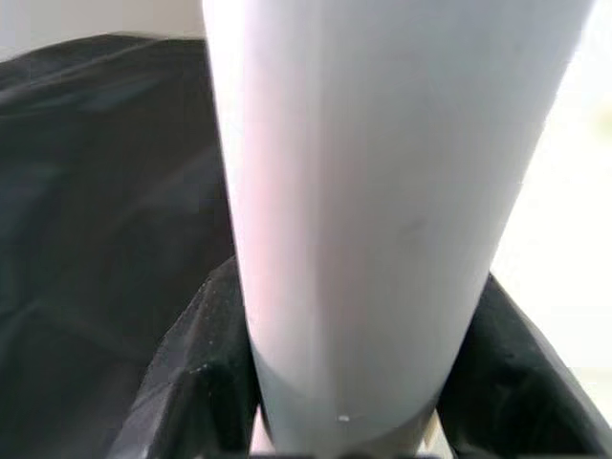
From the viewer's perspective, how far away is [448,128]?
4.5cm

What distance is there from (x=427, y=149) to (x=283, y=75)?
0.019 meters

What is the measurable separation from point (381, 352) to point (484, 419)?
2.3cm

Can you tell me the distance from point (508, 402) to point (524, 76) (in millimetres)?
46

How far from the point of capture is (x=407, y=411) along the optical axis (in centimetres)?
6.1

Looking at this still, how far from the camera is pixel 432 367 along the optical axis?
5.8 cm

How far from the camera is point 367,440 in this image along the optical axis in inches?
2.45

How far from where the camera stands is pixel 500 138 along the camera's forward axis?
0.158 ft

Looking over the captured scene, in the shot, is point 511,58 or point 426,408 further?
point 426,408

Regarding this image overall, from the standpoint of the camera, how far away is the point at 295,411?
62mm

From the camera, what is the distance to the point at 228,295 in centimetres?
6.8

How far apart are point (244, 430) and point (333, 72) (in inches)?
2.23

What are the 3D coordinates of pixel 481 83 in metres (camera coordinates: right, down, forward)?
(0.020, -0.016, 0.043)

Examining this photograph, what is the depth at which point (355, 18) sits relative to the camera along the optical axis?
1.55 inches

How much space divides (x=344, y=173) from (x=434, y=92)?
14 mm

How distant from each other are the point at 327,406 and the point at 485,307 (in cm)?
3.0

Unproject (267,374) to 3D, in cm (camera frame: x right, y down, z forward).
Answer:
(-0.6, 2.4, 6.2)

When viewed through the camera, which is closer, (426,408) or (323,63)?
(323,63)

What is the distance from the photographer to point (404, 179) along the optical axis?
0.157 feet

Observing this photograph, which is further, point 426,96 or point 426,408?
point 426,408

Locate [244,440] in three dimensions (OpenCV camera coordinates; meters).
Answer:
(-0.010, 0.036, 0.064)
